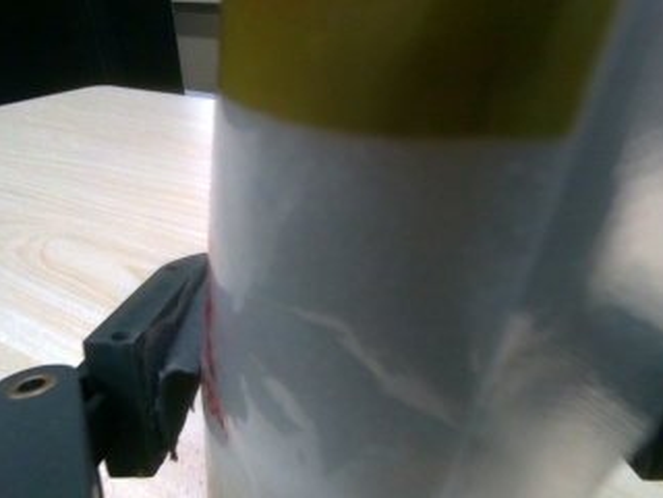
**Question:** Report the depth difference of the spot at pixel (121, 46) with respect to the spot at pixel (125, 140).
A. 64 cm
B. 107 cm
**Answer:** A

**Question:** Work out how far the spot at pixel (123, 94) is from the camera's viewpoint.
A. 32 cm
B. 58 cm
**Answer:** B

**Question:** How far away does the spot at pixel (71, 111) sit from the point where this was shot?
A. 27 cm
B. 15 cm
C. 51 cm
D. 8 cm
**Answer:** C

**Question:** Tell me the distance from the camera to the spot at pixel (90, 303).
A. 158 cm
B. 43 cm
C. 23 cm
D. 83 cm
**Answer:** C

